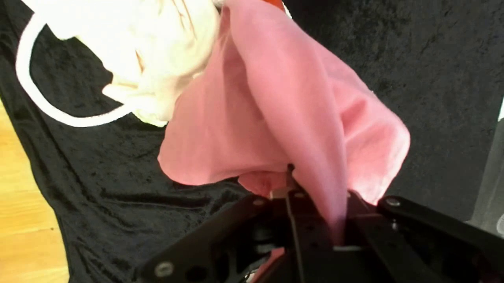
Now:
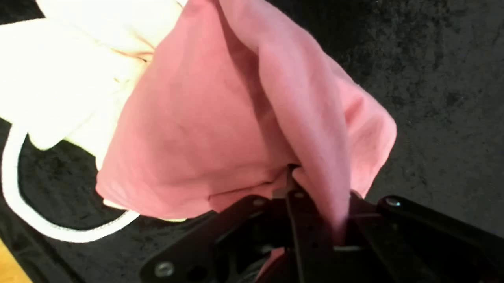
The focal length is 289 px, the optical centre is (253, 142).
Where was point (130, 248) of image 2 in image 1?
[111, 141]
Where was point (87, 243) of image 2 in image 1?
[77, 128]
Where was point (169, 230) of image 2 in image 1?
[147, 134]
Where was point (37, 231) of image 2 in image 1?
[38, 107]
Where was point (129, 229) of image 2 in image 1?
[114, 126]
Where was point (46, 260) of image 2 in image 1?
[39, 134]
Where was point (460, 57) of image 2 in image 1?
[395, 54]
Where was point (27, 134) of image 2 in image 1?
[46, 24]
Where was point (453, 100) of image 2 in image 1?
[383, 86]
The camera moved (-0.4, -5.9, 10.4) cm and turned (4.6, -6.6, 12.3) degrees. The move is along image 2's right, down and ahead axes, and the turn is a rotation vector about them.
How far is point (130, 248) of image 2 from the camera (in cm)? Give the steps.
In image 1: (111, 141)
Lens distortion: small
Without the rotation = (111, 141) rotated by (-4.6, 6.6, -12.3) degrees = (155, 189)
Shift in y = 189 − 248 = -59 px
Pixels from centre = 189 − 142 = 47 px
Depth = (focal length × move down − pixels from centre × move ahead) ÷ shift = (289 × (-5.9) − 47 × 10.4) ÷ (-59) = (-1705.1 − 488.8) ÷ (-59) = -2193.9 ÷ (-59) = 37.2 cm
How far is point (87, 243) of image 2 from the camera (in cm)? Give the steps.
In image 1: (77, 128)
Lens distortion: small
Without the rotation = (77, 128) rotated by (-4.6, 6.6, -12.3) degrees = (122, 183)
Shift in y = 183 − 243 = -60 px
Pixels from centre = 183 − 142 = 41 px
Depth = (focal length × move down − pixels from centre × move ahead) ÷ shift = (289 × (-5.9) − 41 × 10.4) ÷ (-60) = (-1705.1 − 426.4) ÷ (-60) = -2131.5 ÷ (-60) = 35.5 cm
